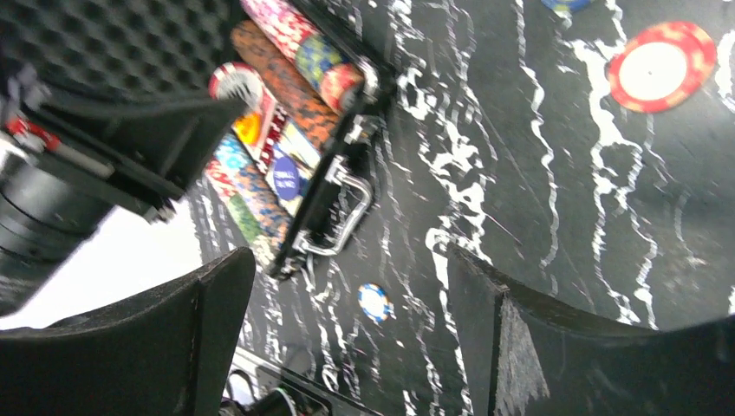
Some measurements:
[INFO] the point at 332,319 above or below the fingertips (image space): below
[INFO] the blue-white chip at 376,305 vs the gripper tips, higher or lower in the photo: lower
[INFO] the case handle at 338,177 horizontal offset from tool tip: 1.7 cm to the left
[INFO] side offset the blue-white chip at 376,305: 1.8 cm to the right
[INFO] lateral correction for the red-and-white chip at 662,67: right
